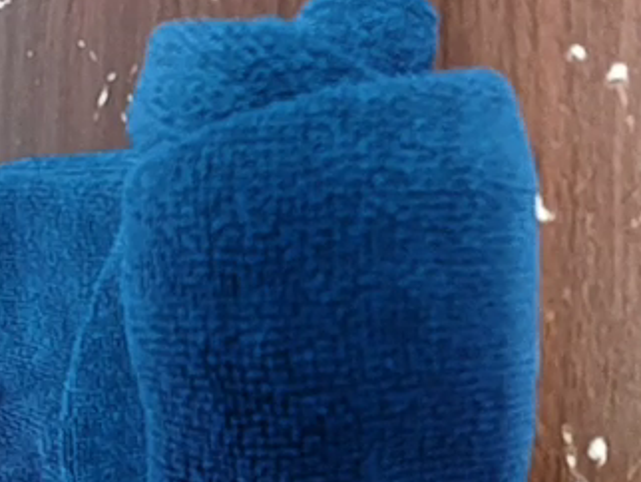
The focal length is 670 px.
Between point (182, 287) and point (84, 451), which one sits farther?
point (84, 451)

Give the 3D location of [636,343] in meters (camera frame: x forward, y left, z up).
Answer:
(0.094, -0.048, -0.015)

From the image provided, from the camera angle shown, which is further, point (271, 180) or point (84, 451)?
point (84, 451)

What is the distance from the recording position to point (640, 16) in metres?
0.095

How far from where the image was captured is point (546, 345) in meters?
0.100

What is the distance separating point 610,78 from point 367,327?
6.2cm

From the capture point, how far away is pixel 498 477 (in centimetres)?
6.8

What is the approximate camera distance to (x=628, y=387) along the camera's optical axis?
94mm

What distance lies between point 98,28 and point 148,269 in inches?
3.80

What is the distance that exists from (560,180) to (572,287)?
1.7cm

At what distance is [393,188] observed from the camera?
66 mm

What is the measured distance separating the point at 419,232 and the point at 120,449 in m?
0.070

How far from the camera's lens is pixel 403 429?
65 millimetres

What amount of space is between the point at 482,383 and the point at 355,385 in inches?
0.53

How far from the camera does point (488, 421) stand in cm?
6.7

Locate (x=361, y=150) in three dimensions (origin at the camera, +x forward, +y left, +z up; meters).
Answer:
(0.066, -0.004, 0.009)

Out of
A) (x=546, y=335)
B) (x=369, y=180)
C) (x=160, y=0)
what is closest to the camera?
(x=369, y=180)

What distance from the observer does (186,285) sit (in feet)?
0.224

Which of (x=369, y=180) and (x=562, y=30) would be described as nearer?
(x=369, y=180)

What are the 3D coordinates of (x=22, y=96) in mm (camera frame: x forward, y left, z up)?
(156, 75, 37)

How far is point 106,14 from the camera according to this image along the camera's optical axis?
14.4cm

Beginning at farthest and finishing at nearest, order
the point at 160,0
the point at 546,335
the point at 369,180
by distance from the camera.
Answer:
the point at 160,0, the point at 546,335, the point at 369,180
